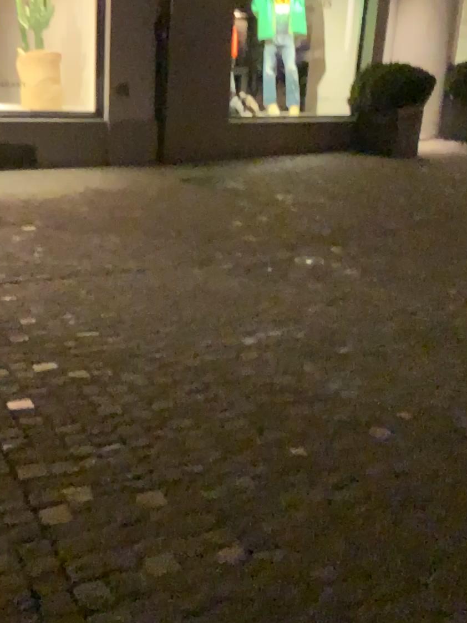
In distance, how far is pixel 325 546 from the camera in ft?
8.16

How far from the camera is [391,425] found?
3313mm

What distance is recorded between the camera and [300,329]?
14.1 feet

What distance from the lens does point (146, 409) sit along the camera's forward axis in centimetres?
329

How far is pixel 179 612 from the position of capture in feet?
7.03

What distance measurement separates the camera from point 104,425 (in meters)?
3.13

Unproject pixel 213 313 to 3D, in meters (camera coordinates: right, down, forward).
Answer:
(-0.10, 0.01, 4.47)

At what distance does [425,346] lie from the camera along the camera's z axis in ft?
13.8

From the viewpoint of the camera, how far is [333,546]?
2491mm

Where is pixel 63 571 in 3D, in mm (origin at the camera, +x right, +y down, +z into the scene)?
(-446, 680, 2276)

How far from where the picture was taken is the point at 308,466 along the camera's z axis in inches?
116
